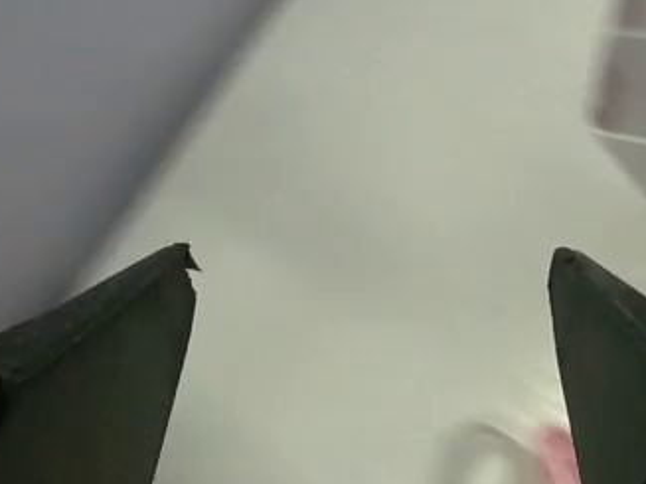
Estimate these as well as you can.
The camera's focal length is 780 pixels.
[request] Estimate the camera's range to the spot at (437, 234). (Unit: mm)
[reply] About 530 millimeters.
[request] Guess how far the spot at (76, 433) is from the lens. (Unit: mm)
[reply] About 102 millimeters.
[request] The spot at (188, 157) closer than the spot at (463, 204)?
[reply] No.
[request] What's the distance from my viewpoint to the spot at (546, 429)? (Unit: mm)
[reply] About 410 millimeters.
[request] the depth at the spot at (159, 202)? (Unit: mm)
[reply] About 810 millimeters.
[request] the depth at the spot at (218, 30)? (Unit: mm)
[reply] About 798 millimeters.
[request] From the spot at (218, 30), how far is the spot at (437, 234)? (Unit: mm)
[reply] About 390 millimeters.
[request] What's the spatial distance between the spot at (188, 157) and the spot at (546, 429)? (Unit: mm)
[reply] About 514 millimeters.
